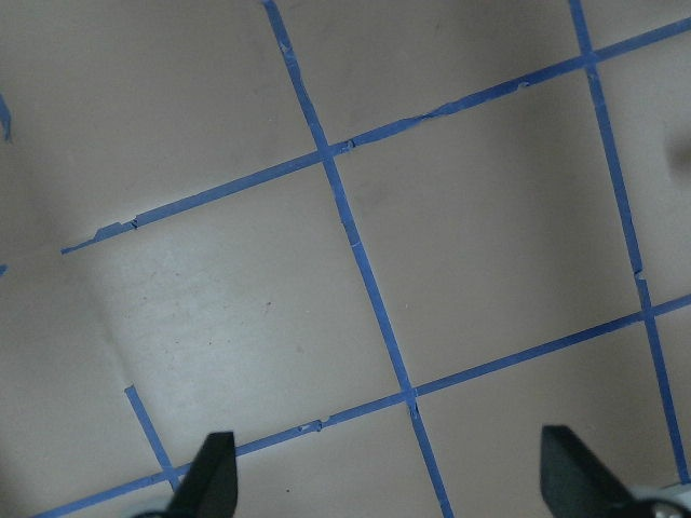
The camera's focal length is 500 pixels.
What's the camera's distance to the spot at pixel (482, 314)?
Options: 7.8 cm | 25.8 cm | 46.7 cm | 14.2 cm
46.7 cm
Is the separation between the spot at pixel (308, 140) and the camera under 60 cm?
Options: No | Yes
Yes
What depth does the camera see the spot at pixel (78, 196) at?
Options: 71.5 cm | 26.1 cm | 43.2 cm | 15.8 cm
43.2 cm
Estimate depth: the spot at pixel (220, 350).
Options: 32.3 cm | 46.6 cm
46.6 cm
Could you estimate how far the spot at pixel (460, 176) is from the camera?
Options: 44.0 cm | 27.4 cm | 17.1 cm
44.0 cm
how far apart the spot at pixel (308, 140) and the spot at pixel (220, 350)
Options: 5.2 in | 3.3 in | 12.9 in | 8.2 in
8.2 in
